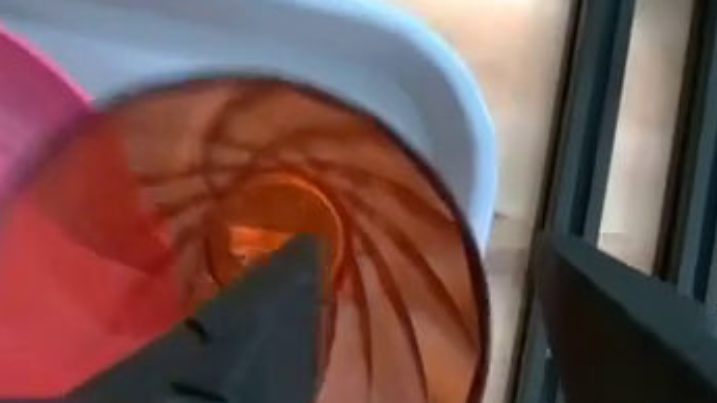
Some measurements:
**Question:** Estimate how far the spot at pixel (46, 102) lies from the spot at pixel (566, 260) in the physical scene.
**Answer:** 8.4 inches

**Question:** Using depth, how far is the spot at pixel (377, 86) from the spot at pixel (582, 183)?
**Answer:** 3.6 inches

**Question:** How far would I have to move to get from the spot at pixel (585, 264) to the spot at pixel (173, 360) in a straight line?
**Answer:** 2.1 inches

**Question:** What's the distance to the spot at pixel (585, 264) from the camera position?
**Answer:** 3.6 inches

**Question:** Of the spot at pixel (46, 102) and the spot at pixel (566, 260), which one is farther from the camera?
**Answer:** The spot at pixel (46, 102)

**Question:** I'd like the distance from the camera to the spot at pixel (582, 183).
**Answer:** 10.5 inches

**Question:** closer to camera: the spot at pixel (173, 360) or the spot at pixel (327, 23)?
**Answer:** The spot at pixel (173, 360)

